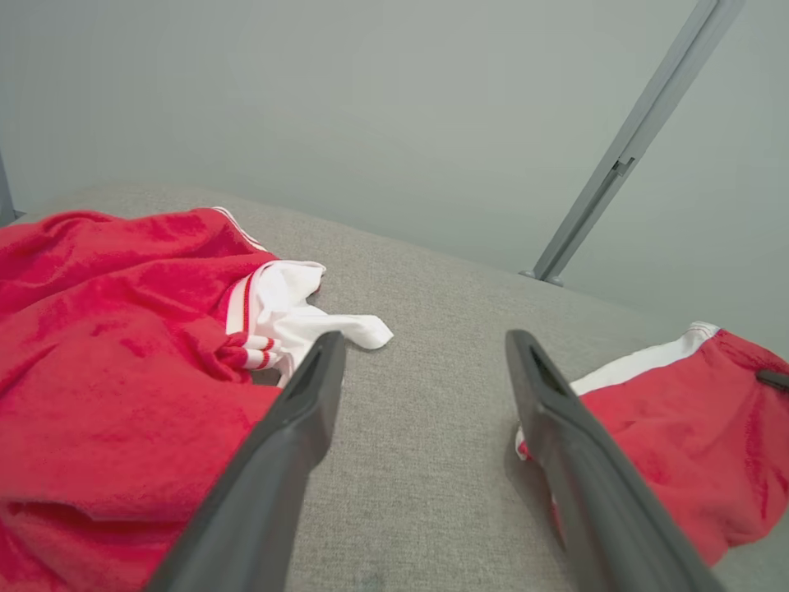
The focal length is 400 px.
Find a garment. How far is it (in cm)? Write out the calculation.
Position in the image: (711, 432)
Edges: (658, 345), (785, 509)
Span in the image = √((785 - 658)² + (509 - 345)²) = 207 px
True span ≈ 16.4 cm
Depth = focal length · true span / span in the image = 400 · 16.4 / 207 = 31.7 cm
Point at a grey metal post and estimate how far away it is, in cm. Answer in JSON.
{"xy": [708, 23], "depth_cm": 57.2}
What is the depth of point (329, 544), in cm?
18.2
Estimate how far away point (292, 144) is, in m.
0.618
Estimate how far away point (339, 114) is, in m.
0.598
